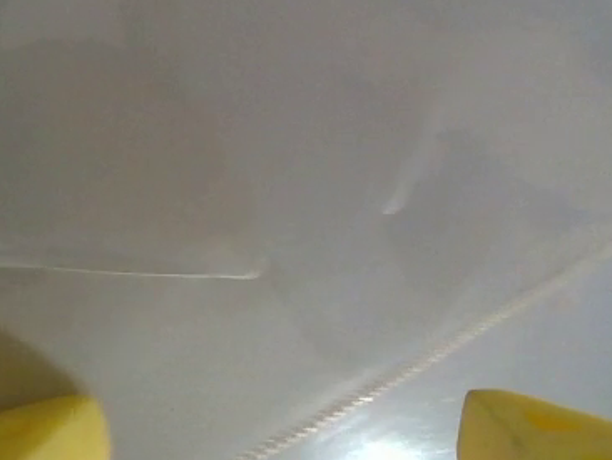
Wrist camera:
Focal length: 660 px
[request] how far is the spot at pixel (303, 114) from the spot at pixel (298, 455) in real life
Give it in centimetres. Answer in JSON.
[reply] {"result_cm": 6.9}
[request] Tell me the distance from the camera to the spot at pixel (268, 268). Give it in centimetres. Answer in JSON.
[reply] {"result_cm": 10.2}
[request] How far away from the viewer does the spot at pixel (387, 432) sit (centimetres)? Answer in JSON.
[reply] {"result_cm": 14.3}
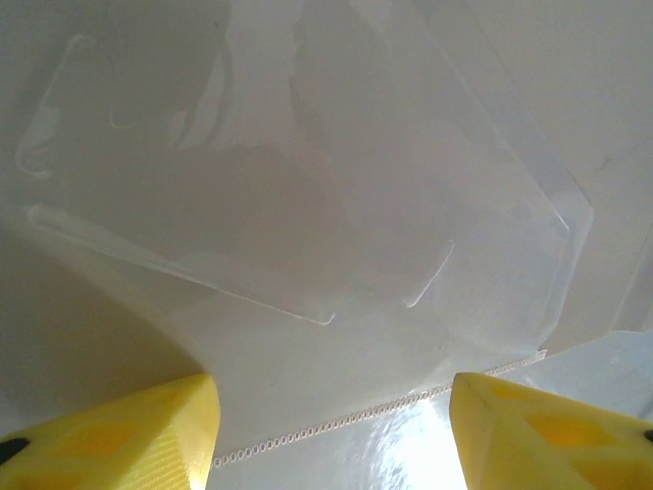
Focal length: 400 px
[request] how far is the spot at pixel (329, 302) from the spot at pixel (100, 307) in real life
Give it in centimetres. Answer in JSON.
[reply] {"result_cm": 4.9}
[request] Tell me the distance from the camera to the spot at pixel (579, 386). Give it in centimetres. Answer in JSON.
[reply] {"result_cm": 19.5}
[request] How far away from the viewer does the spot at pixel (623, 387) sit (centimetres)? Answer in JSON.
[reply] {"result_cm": 22.5}
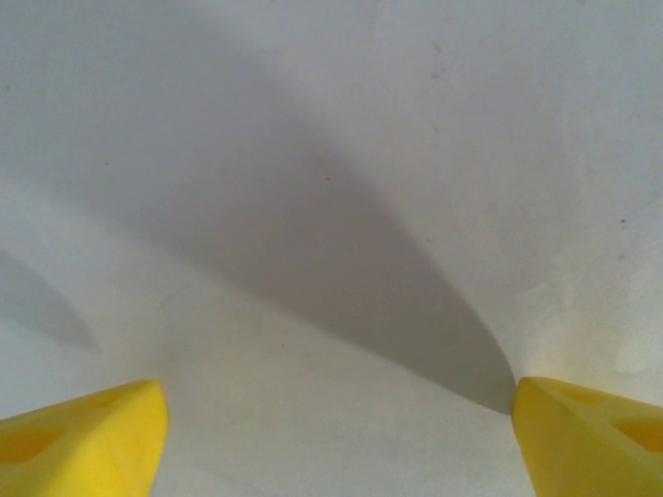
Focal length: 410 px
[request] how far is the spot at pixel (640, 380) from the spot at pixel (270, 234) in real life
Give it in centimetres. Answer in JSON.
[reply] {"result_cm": 8.8}
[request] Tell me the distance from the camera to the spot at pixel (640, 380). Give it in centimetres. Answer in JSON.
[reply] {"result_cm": 9.0}
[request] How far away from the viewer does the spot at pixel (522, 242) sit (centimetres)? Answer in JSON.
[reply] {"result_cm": 8.5}
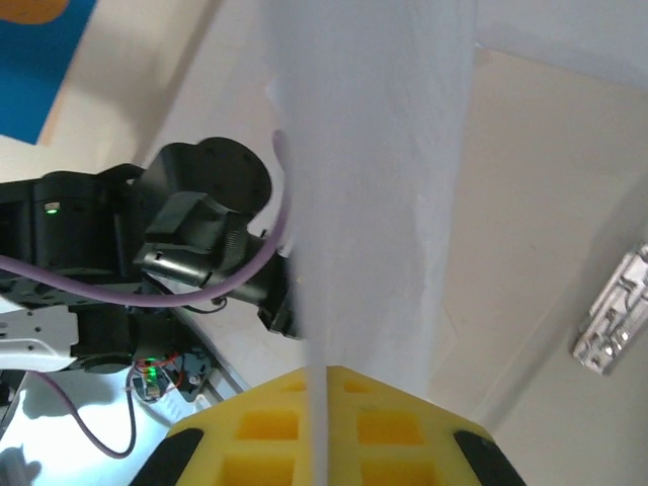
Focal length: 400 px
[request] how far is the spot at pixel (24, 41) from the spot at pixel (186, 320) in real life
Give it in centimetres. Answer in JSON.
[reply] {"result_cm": 43.7}
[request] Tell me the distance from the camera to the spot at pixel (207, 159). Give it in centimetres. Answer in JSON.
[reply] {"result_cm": 23.9}
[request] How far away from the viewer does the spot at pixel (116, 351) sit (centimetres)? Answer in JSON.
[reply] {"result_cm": 44.9}
